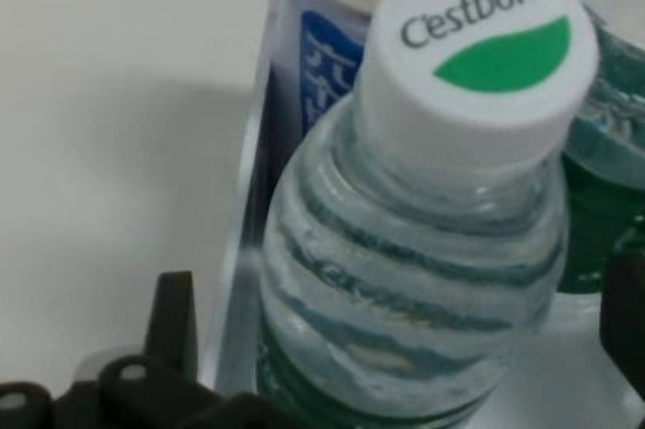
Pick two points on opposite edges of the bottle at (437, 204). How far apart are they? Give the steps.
True size ≈ 5.3 cm
Opposite edges: (306, 139), (562, 266)
Size in pixels = √((562 - 306)² + (266 - 139)²) = 286 px
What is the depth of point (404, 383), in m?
0.178
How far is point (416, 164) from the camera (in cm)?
14.1
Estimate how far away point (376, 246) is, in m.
0.157
